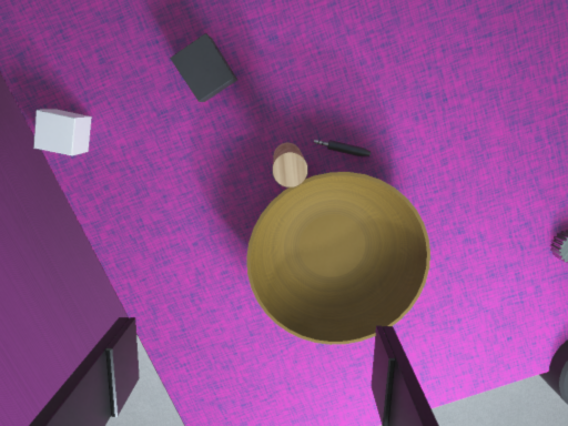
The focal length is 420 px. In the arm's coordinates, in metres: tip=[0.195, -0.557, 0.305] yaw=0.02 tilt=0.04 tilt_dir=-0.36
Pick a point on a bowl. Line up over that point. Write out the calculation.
Bowl: pixel (338, 257)
Spot straight below the gripper: (268, 206)
Error right in the picture ~ 0.067 m
Error up in the picture ~ -0.059 m
Picture right, in the arm's axes = (cos(yaw), sin(yaw)) = (cos(0.02), sin(0.02)) = (1.000, 0.020)
Picture up, in the arm's axes = (-sin(yaw), cos(yaw)) = (-0.020, 1.000)
Move = error right * picture right + error up * picture up = 0.067 * (1.000, 0.020) + (-0.059) * (-0.020, 1.000) = (0.068, -0.058) m
Goal = tip + move = (0.195, -0.557) + (0.068, -0.058) = (0.263, -0.615) m
Length of the move = sqrt(0.068**2 + (-0.058)**2) = 0.089 m
Lined up to begin with (within 0.02 m)? 0.089 >= 0.02, so no
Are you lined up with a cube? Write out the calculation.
Cube: pixel (62, 131)
Spot straight below the gripper: (268, 206)
Error right in the picture ~ -0.167 m
Error up in the picture ~ 0.055 m
Picture right, in the arm's axes = (cos(yaw), sin(yaw)) = (cos(0.02), sin(0.02)) = (1.000, 0.020)
Picture up, in the arm's axes = (-sin(yaw), cos(yaw)) = (-0.020, 1.000)
Move = error right * picture right + error up * picture up = -0.167 * (1.000, 0.020) + 0.055 * (-0.020, 1.000) = (-0.168, 0.052) m
Goal = tip + move = (0.195, -0.557) + (-0.168, 0.052) = (0.027, -0.505) m
Length of the move = sqrt((-0.168)**2 + 0.052**2) = 0.176 m
Lined up (within 0.02 m)? 0.176 >= 0.02, so no
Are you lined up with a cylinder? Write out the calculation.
Cylinder: pixel (288, 165)
Spot straight below the gripper: (268, 206)
Error right in the picture ~ 0.015 m
Error up in the picture ~ 0.038 m
Picture right, in the arm's axes = (cos(yaw), sin(yaw)) = (cos(0.02), sin(0.02)) = (1.000, 0.020)
Picture up, in the arm's axes = (-sin(yaw), cos(yaw)) = (-0.020, 1.000)
Move = error right * picture right + error up * picture up = 0.015 * (1.000, 0.020) + 0.038 * (-0.020, 1.000) = (0.014, 0.038) m
Goal = tip + move = (0.195, -0.557) + (0.014, 0.038) = (0.209, -0.519) m
Length of the move = sqrt(0.014**2 + 0.038**2) = 0.040 m
Lined up (within 0.02 m)? 0.040 >= 0.02, so no
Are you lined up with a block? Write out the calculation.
Block: pixel (203, 68)
Spot straight below the gripper: (268, 206)
Error right in the picture ~ -0.052 m
Error up in the picture ~ 0.106 m
Picture right, in the arm's axes = (cos(yaw), sin(yaw)) = (cos(0.02), sin(0.02)) = (1.000, 0.020)
Picture up, in the arm's axes = (-sin(yaw), cos(yaw)) = (-0.020, 1.000)
Move = error right * picture right + error up * picture up = -0.052 * (1.000, 0.020) + 0.106 * (-0.020, 1.000) = (-0.054, 0.105) m
Goal = tip + move = (0.195, -0.557) + (-0.054, 0.105) = (0.141, -0.452) m
Length of the move = sqrt((-0.054)**2 + 0.105**2) = 0.118 m
Lined up (within 0.02 m)? 0.118 >= 0.02, so no
